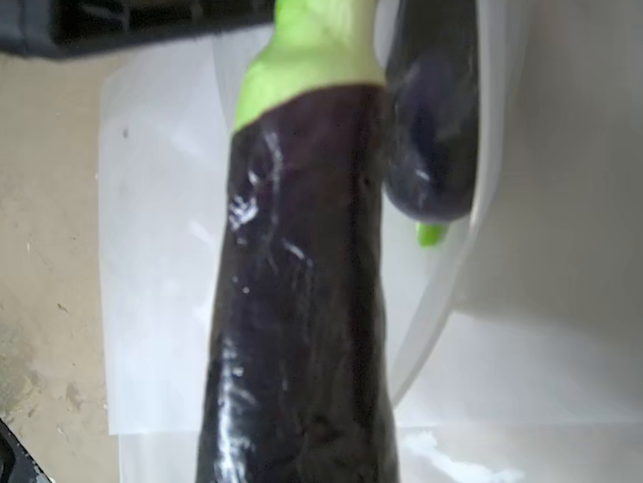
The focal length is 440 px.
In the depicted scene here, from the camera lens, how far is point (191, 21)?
10.0cm

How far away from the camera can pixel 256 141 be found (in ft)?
0.26

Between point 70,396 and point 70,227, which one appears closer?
point 70,396

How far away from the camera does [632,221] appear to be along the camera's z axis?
177mm

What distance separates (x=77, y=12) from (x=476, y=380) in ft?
0.60

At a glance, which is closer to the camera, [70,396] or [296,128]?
[296,128]

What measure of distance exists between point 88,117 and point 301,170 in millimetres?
340

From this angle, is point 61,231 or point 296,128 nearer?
point 296,128

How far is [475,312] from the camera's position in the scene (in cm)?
19.7

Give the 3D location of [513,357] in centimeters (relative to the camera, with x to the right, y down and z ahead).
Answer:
(8.0, 4.6, 18.8)

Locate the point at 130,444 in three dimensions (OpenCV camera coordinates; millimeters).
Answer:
(-133, 130, 284)

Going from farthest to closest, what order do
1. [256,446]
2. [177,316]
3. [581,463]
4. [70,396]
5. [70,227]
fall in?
[70,227] > [70,396] > [177,316] > [581,463] > [256,446]

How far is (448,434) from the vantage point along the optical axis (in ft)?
0.64

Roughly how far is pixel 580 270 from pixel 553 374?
4.0 cm

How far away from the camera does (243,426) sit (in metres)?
0.07

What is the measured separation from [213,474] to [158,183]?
0.862ft

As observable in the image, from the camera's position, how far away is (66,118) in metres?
0.37

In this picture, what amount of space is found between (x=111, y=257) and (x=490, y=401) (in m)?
0.27

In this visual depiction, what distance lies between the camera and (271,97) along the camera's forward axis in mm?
80

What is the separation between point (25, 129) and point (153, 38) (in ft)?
1.25

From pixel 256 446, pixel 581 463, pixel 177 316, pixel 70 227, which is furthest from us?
pixel 70 227

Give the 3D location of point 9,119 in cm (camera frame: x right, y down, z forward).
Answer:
(-29.7, -10.7, 41.1)

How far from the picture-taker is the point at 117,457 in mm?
289
